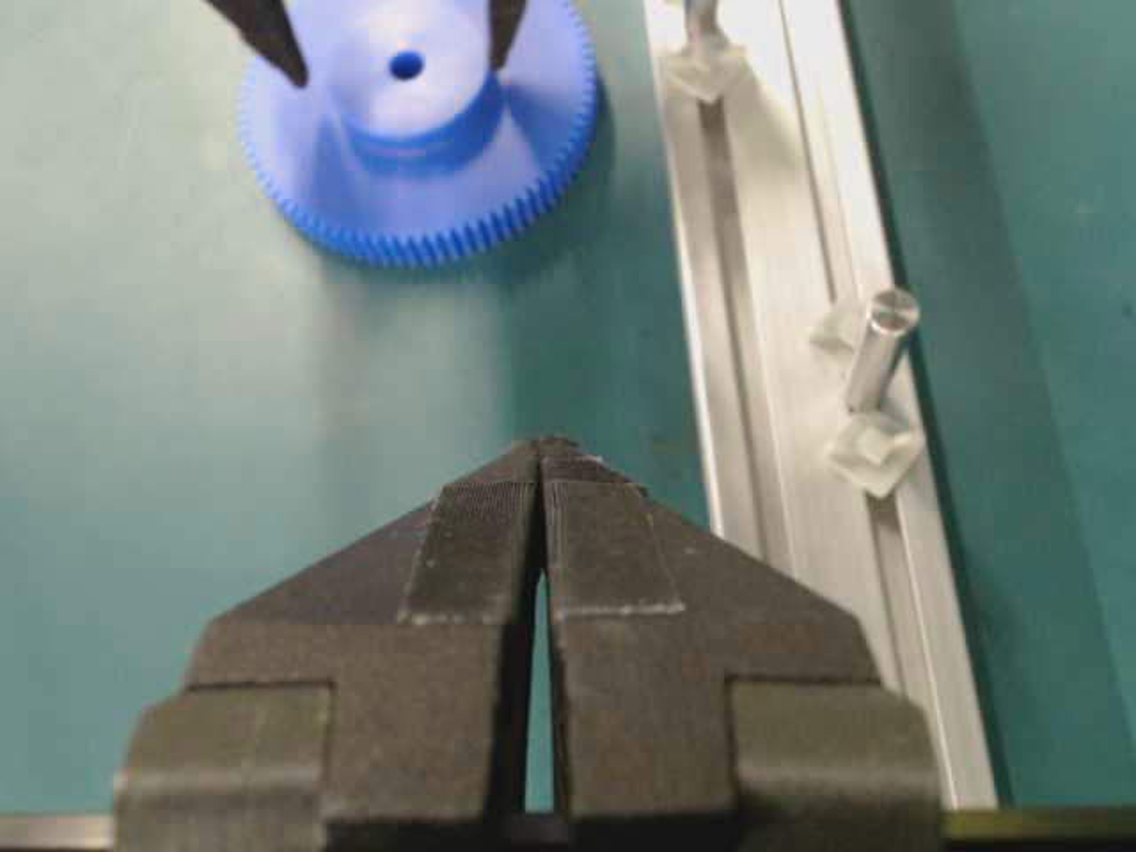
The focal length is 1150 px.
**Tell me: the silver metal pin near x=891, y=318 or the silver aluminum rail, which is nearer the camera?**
The silver metal pin.

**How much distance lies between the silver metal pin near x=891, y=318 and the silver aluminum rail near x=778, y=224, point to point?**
Roughly 8.8 cm.

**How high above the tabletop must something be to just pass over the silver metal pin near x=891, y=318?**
Roughly 7.9 cm.

